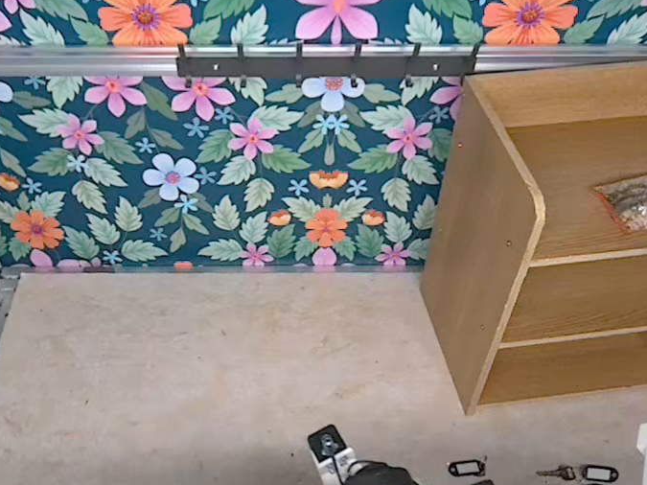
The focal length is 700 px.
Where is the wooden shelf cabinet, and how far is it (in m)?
(578, 238), 0.818 m
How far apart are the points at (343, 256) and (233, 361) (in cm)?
29.2
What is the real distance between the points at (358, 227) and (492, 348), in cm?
38.2
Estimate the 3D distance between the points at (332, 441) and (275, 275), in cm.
60.5
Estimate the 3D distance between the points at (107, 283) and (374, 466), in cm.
79.0
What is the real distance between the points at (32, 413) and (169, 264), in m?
0.365
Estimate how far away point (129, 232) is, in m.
1.207
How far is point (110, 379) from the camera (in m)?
1.085
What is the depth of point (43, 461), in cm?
99.2
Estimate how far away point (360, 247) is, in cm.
123.2
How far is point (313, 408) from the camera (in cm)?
105.0
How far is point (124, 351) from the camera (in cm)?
113.5
